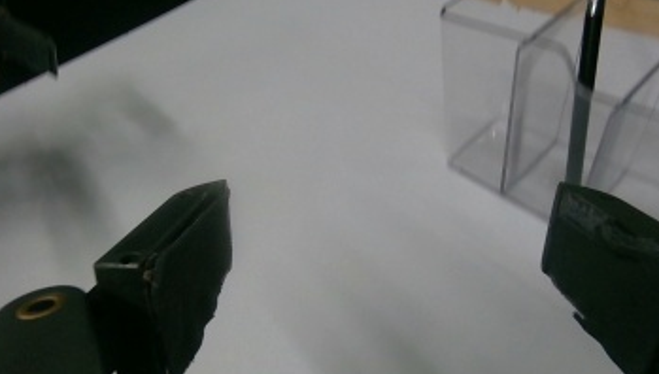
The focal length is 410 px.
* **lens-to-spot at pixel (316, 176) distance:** 11.0in
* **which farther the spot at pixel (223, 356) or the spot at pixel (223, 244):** The spot at pixel (223, 356)
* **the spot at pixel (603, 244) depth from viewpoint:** 2.9in
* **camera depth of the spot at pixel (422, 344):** 7.5in
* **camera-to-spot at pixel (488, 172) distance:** 9.1in
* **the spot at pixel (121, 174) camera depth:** 13.0in
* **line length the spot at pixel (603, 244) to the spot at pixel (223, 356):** 7.3in
